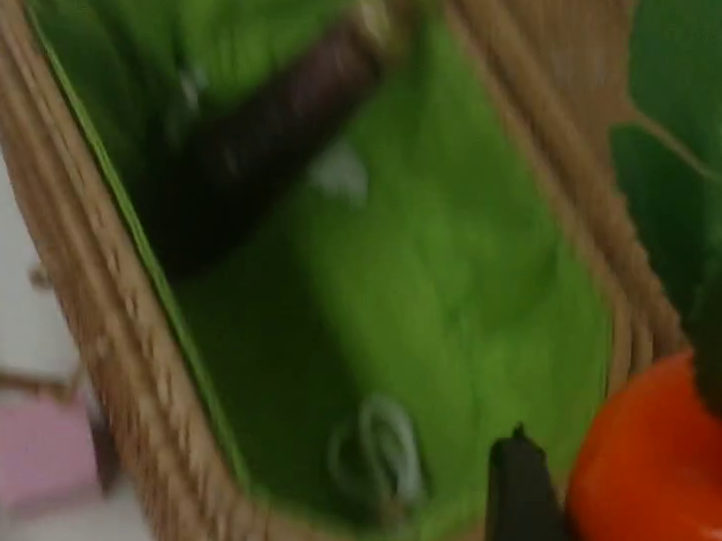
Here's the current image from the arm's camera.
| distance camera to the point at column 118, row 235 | 28 cm. |
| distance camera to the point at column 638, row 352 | 29 cm. |
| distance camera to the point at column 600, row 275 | 31 cm. |
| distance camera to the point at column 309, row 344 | 40 cm. |
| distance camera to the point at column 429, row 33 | 35 cm. |
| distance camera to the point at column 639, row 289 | 30 cm. |
